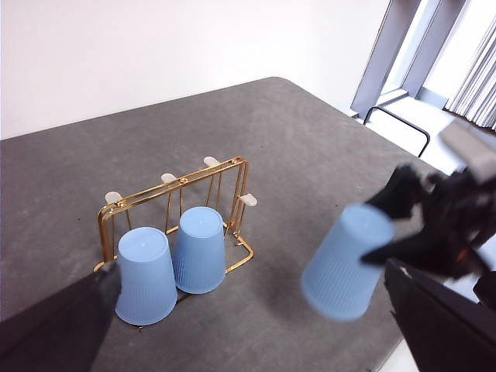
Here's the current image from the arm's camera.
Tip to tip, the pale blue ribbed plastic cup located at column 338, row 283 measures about 0.144 m.
